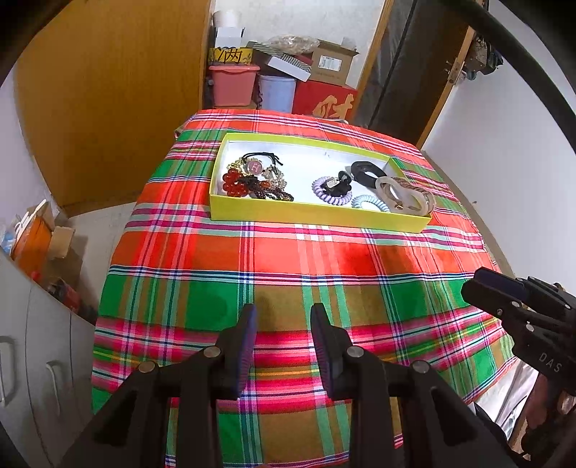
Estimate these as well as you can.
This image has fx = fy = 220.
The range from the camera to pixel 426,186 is 0.373 meters.
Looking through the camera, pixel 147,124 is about 0.575 meters away.
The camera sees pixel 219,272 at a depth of 0.192 meters.
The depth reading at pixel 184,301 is 0.170 meters.
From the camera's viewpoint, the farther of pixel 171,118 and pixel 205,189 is pixel 171,118.
